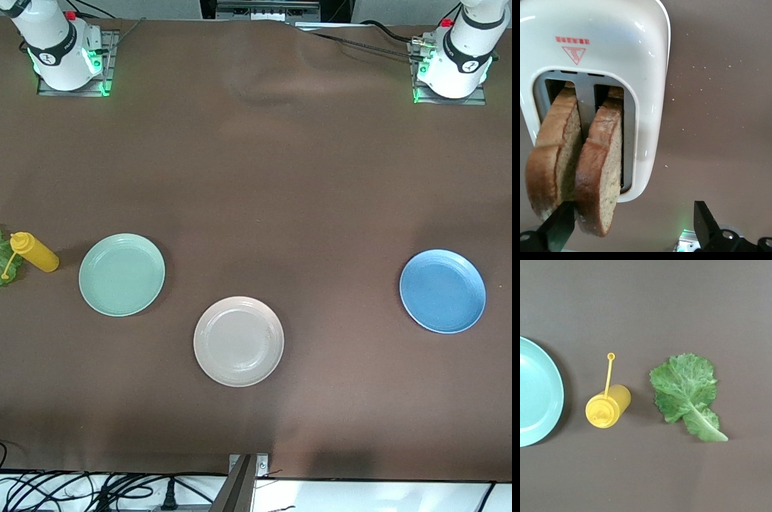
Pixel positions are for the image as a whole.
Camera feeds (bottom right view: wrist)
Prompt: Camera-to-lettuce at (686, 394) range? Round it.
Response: 59 centimeters

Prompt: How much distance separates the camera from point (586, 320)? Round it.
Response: 61 centimeters

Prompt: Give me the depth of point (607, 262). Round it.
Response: 59 centimeters

